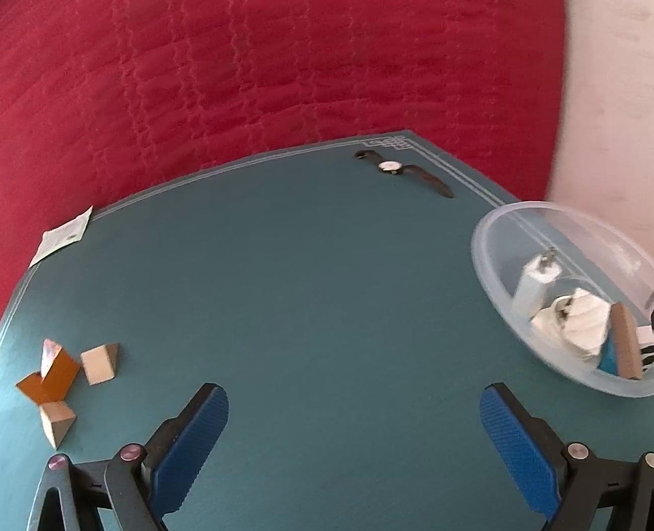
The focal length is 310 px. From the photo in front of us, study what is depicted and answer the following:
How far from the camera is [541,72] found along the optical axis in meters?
0.522

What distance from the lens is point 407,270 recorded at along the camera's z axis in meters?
0.257

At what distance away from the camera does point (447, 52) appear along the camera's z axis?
18.83 inches

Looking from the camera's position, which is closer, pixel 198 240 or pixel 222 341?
pixel 222 341

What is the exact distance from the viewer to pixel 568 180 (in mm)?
673

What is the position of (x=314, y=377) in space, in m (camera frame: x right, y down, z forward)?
(-0.009, 0.071, 0.188)

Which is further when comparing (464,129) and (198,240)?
(464,129)

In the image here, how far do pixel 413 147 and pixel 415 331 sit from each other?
0.380m

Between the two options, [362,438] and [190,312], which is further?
[190,312]

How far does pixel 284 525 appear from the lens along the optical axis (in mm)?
118

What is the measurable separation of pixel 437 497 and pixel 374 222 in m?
0.257

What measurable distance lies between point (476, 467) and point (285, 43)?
589 mm

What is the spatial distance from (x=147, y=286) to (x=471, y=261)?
0.314m

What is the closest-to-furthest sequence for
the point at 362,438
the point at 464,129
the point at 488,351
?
1. the point at 362,438
2. the point at 488,351
3. the point at 464,129

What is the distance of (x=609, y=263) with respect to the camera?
0.230m

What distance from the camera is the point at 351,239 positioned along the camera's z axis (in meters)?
0.299

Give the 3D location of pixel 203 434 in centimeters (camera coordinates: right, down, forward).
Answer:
(-4.1, 5.3, 8.4)

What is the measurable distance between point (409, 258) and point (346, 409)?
0.485 ft

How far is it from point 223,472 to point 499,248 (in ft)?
0.895

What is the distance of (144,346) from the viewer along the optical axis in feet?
0.728

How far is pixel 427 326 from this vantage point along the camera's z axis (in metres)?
0.210

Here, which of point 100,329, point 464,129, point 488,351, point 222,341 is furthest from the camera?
point 464,129

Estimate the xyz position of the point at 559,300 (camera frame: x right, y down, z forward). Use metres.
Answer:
(0.165, 0.021, 0.176)
